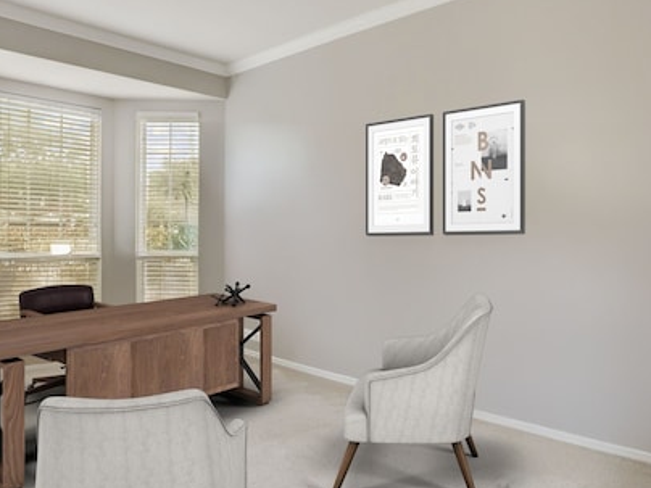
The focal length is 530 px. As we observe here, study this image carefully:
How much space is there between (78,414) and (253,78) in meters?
4.16

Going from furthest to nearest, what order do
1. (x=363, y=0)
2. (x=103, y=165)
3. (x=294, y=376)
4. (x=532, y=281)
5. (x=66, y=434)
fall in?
1. (x=103, y=165)
2. (x=294, y=376)
3. (x=363, y=0)
4. (x=532, y=281)
5. (x=66, y=434)

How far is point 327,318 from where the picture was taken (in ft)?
14.5

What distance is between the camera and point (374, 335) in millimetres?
4077

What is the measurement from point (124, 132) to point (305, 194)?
7.67ft

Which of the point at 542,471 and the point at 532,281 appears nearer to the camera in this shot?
the point at 542,471

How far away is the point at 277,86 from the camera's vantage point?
486 cm

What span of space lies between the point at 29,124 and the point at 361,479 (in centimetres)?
451

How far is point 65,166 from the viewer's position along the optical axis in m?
5.39

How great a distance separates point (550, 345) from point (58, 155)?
4.77m

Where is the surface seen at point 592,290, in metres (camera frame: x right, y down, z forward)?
(1.51, 0.26, 2.90)

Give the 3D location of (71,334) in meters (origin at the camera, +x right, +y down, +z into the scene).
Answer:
(-1.32, 0.47, 2.87)

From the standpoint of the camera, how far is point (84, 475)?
61.1 inches

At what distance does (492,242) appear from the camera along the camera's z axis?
10.9 ft

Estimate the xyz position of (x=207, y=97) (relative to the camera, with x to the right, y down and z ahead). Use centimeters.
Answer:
(-116, -145, 535)

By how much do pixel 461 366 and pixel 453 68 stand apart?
210 cm

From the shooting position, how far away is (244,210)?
5.27 metres

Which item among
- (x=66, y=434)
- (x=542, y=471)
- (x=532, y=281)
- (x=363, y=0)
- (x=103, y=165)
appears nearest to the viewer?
(x=66, y=434)

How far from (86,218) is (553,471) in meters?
4.85

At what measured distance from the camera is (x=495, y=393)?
3341 mm

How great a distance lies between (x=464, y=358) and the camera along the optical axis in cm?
237

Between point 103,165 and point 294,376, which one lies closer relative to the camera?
point 294,376

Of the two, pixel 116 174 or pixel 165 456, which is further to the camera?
pixel 116 174
